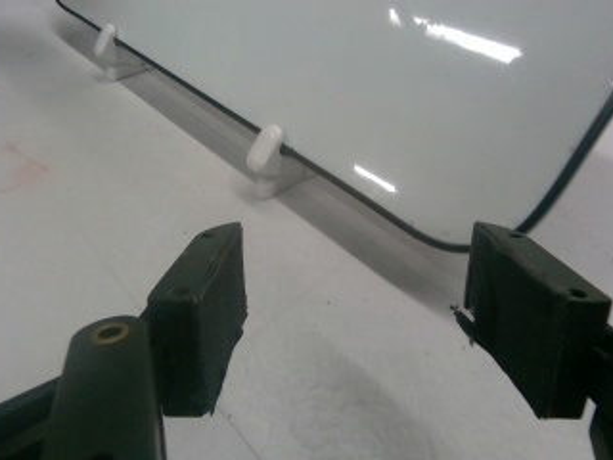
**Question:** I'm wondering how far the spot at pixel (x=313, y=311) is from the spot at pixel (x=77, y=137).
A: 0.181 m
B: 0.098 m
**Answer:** A: 0.181 m

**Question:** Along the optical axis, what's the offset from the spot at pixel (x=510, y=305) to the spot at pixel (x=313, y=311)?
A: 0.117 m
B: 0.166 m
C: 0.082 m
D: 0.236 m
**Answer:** C: 0.082 m

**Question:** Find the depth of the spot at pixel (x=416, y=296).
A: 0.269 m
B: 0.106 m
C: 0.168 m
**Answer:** C: 0.168 m

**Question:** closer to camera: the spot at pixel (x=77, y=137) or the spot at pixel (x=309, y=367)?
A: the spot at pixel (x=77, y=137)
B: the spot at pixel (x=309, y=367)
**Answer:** B: the spot at pixel (x=309, y=367)

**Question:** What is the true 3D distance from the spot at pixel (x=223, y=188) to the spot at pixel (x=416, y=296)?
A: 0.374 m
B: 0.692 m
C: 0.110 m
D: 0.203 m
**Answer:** C: 0.110 m

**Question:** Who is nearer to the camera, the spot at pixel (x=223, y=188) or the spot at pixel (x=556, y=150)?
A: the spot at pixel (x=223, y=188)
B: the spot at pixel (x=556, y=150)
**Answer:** B: the spot at pixel (x=556, y=150)

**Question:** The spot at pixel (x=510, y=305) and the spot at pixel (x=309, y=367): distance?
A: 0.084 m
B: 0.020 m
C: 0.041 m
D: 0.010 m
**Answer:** A: 0.084 m

